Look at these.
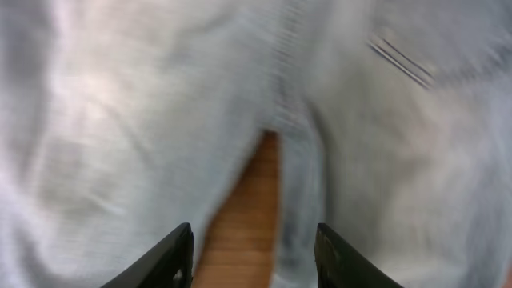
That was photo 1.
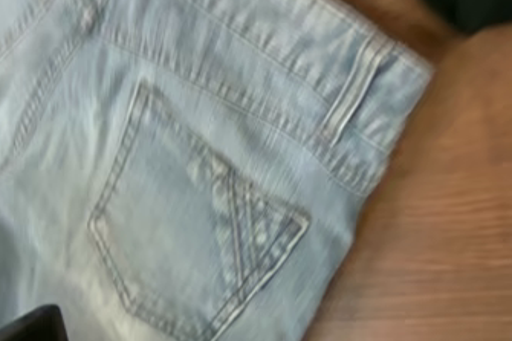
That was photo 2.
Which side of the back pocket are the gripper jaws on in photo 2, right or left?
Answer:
Right
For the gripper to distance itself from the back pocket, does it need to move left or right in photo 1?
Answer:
Left
